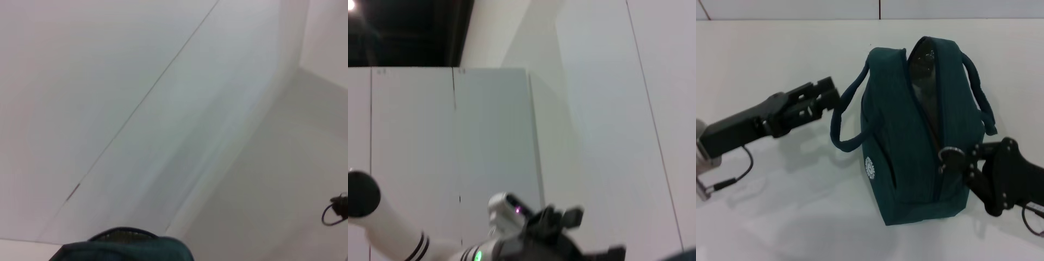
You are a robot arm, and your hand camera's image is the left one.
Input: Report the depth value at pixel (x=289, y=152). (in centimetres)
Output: 158.0 centimetres
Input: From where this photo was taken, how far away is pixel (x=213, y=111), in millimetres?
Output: 1027 millimetres
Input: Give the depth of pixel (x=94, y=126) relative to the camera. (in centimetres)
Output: 60.8 centimetres
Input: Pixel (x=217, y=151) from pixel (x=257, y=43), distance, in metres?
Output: 0.445 metres
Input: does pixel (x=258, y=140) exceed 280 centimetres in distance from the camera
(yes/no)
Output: no
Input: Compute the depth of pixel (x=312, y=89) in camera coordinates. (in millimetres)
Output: 1643 millimetres
